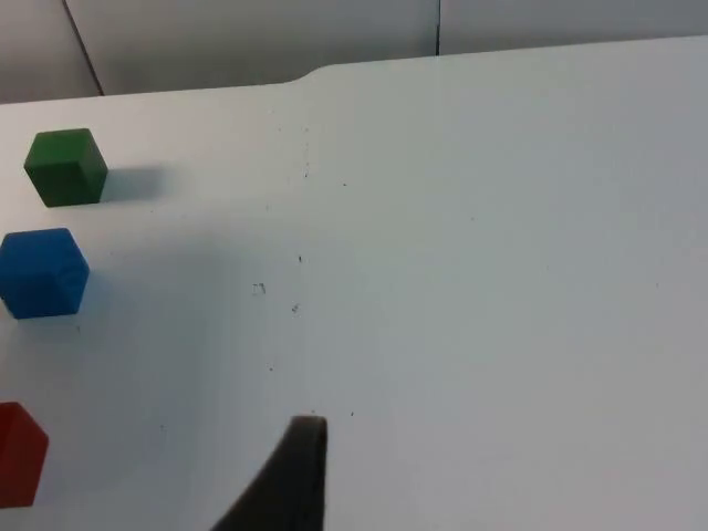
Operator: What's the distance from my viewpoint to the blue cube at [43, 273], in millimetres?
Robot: approx. 524 mm
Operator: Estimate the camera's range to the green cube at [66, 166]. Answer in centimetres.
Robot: approx. 61.5 cm
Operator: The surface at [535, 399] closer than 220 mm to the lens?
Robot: no
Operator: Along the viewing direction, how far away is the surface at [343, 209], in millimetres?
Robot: approx. 620 mm
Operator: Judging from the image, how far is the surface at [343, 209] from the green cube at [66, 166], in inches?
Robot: approx. 9.9 in
